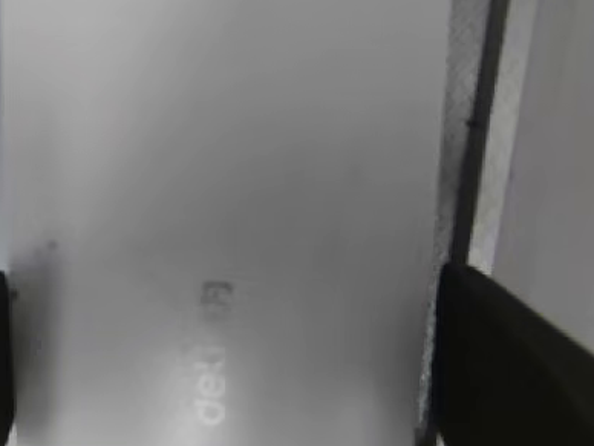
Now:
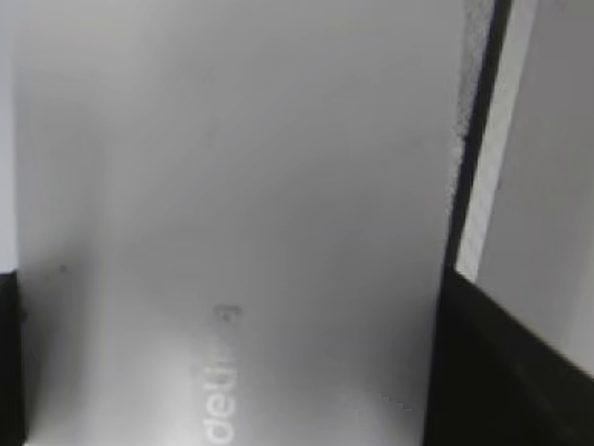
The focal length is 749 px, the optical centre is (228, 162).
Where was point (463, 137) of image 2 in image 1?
[466, 121]
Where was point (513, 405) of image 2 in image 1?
on the gripper
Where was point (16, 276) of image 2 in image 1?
on the gripper
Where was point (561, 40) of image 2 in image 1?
[570, 9]
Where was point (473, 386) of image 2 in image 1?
on the gripper
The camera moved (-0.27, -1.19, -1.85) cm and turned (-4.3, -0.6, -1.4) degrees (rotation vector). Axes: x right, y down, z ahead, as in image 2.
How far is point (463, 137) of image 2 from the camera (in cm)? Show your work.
In image 1: (466, 121)
Lens distortion: small
With the camera's turn undone = (466, 121) rotated by (4.3, 0.6, 1.4) degrees = (478, 70)
Shift in y = 70 − 137 = -67 px
Pixels from centre = 70 − 162 = -92 px
Depth = (focal length × move down − pixels from centre × move ahead) ÷ shift = (749 × (-1.19) − (-92) × (-1.85)) ÷ (-67) = (-891.31 − 170.2) ÷ (-67) = -1061.51 ÷ (-67) = 15.8 cm
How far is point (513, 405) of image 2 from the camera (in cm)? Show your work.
In image 1: it moves with the camera, so can't triangulate
Depth ≈ 8.4 cm
